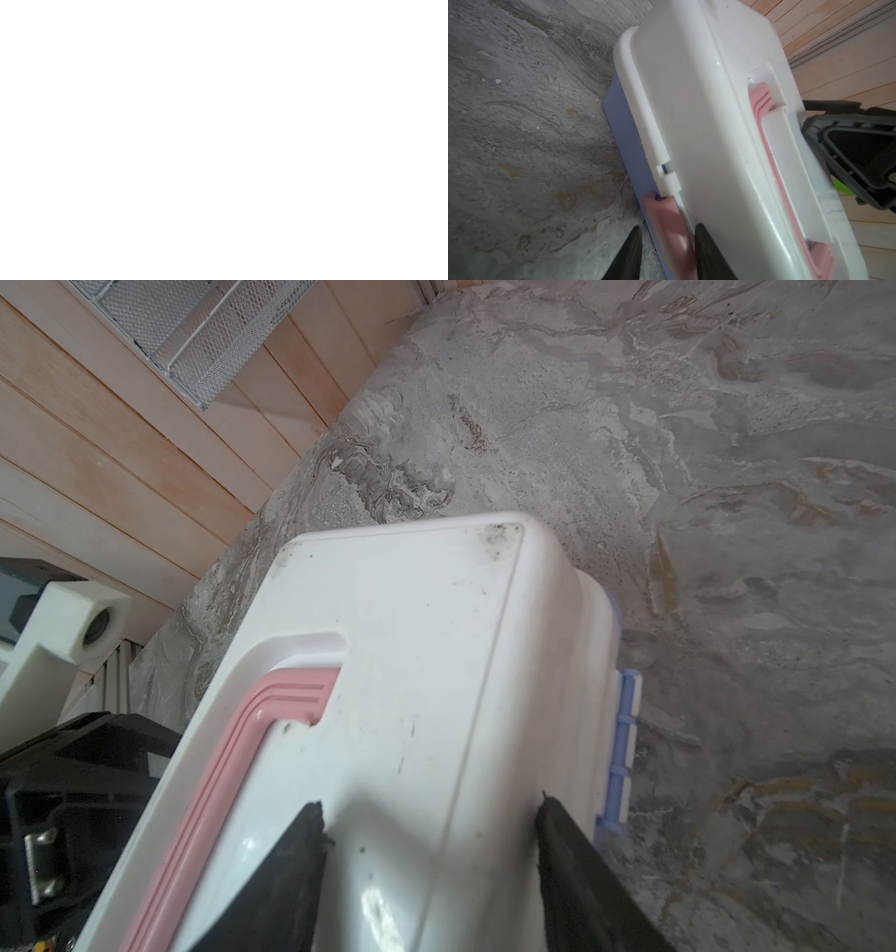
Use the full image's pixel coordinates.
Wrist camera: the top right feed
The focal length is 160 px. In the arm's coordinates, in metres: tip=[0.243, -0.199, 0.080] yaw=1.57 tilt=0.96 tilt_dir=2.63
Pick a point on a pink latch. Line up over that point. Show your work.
Pink latch: at (671, 232)
Going straight down, the gripper lands at: (666, 235)
Offset right in the picture ≈ 0.001 m
Offset up in the picture ≈ 0.002 m
Picture right, in the arm's axes = (cos(yaw), sin(yaw)) = (cos(1.57), sin(1.57)) = (0.001, 1.000)
Picture up, in the arm's axes = (-sin(yaw), cos(yaw)) = (-1.000, 0.001)
Move = offset right · picture right + offset up · picture up = 0.001 · (0.001, 1.000) + 0.002 · (-1.000, 0.001) = (-0.002, 0.001) m
Target = tip + move = (0.243, -0.199) + (-0.002, 0.001) = (0.241, -0.198) m
Distance to move = √((-0.002)² + 0.001²) = 0.002 m
Lined up before moving (within 0.02 m)? 0.002 < 0.02, so yes
